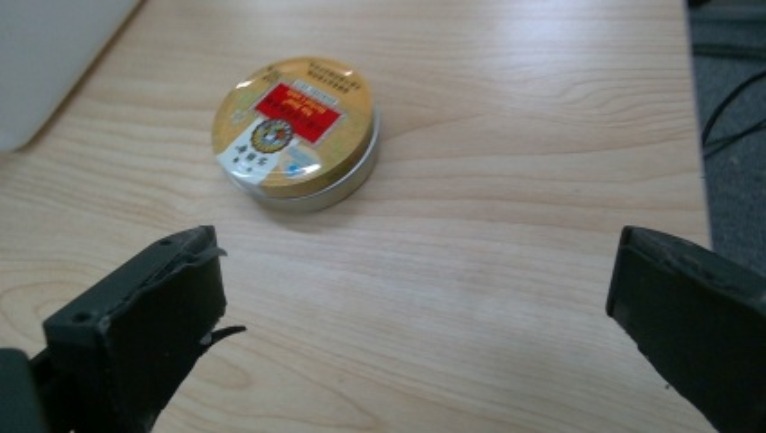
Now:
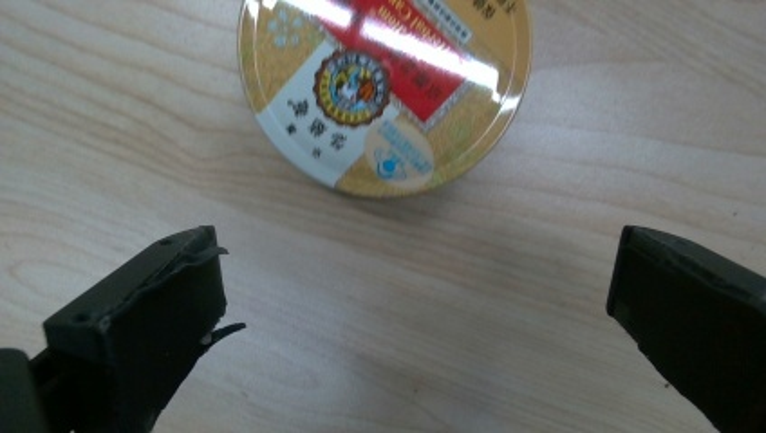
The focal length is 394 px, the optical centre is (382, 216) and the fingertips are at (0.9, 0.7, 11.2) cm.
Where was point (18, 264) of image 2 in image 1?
[44, 304]
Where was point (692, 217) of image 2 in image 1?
[544, 197]
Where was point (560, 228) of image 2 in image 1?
[443, 220]
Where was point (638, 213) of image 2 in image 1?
[500, 202]
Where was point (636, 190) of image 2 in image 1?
[493, 187]
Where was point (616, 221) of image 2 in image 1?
[485, 209]
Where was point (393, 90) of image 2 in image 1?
[295, 132]
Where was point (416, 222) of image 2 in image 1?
[331, 232]
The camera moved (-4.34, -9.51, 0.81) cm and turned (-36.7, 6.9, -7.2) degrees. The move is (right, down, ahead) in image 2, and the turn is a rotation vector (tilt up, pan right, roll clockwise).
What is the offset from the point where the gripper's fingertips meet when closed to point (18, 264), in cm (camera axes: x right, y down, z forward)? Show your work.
In image 1: (44, 304)
Lens distortion: small
Corrected for the turn = (44, 304) rotated by (36.7, -6.9, 7.2) degrees = (-89, -27)
Disparity in y = -27 - 264 = -291 px
Pixels from centre = -27 - 216 = -243 px
Depth = (focal length * move down - pixels from centre * move ahead) / disparity = (394 * (-9.51) - (-243) * 0.81) / (-291) = (-3746.94 - (-196.83)) / (-291) = -3550.11 / (-291) = 12.2 cm
Right of the camera = (x - centre x) * depth / focal length = (18 - 382) * 12.2 / 394 = -11.3 cm
Down from the camera = (y - centre y) * depth / focal length = (264 - 216) * 12.2 / 394 = 1.5 cm
From the fingertips = (right, down, depth) - fingertips = (-11.3, 1.5, 12.2) - (0.9, 0.7, 11.2) = (-12.2, 0.8, 1.0) cm
Between the fingers? no
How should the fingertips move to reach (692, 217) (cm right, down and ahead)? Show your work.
In image 1: (544, 197)
Lens distortion: small
Corrected for the turn = (544, 197) rotated by (36.7, -6.9, 7.2) degrees = (543, -73)
Disparity in y = -73 - 217 = -290 px
Pixels from centre = -73 - 216 = -289 px
Depth = (focal length * move down - pixels from centre * move ahead) / disparity = (394 * (-9.51) - (-289) * 0.81) / (-290) = (-3746.94 - (-234.09)) / (-290) = -3512.85 / (-290) = 12.1 cm
Right of the camera = (x - centre x) * depth / focal length = (692 - 382) * 12.1 / 394 = 9.5 cm
Down from the camera = (y - centre y) * depth / focal length = (217 - 216) * 12.1 / 394 = 0.0 cm
From the fingertips = (right, down, depth) - fingertips = (9.5, 0.0, 12.1) - (0.9, 0.7, 11.2) = (8.6, -0.7, 0.9) cm
Between the fingers? no
